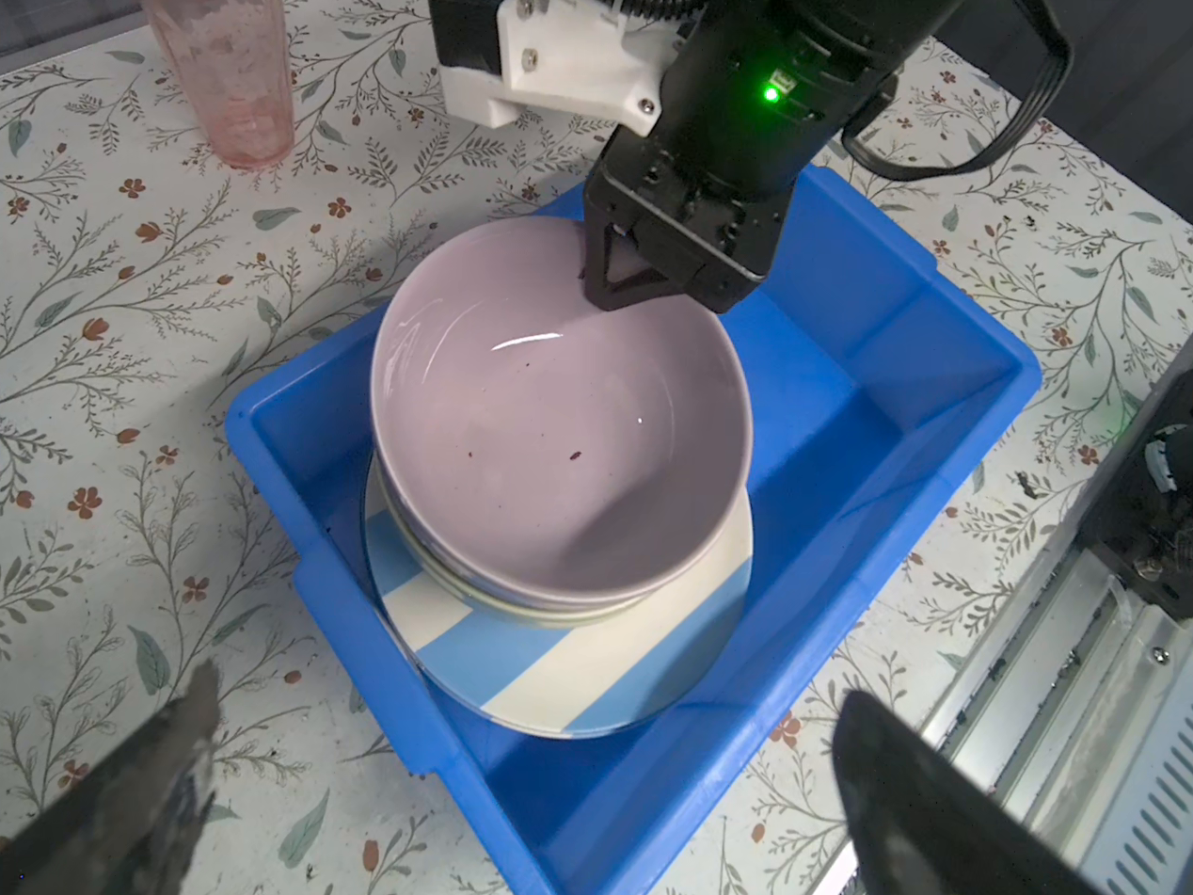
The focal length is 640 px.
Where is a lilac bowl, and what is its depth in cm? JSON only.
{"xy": [561, 423], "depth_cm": 30.4}
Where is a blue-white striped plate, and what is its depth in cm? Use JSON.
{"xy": [574, 682], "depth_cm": 29.5}
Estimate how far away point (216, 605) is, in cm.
33.5
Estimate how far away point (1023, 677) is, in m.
0.370
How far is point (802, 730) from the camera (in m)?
0.340
